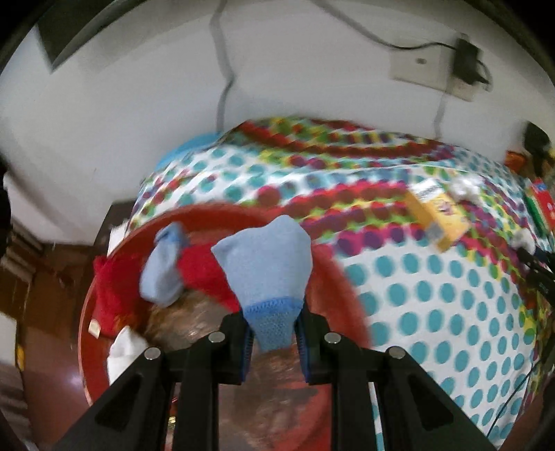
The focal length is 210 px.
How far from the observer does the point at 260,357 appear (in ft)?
0.58

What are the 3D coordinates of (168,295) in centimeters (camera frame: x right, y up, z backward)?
(-10.4, -5.5, -18.7)

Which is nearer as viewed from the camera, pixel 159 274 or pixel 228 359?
pixel 228 359

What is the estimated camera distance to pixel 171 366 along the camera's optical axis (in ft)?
0.21

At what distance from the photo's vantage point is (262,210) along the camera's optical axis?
212 mm

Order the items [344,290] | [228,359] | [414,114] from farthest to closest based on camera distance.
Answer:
[414,114], [344,290], [228,359]

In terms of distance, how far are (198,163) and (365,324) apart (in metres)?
0.29

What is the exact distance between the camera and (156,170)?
0.31m

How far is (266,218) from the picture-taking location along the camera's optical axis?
8.09 inches

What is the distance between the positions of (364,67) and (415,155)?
16.5cm

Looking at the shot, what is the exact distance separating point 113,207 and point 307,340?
71.9 centimetres

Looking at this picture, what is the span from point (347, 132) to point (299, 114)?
8.4 cm

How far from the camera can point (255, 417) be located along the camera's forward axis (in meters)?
0.14

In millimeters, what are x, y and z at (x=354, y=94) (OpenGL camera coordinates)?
(125, 226, -258)

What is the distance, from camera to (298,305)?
3.61 inches

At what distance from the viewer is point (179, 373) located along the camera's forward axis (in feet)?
0.20

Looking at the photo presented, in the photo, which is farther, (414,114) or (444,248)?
(414,114)
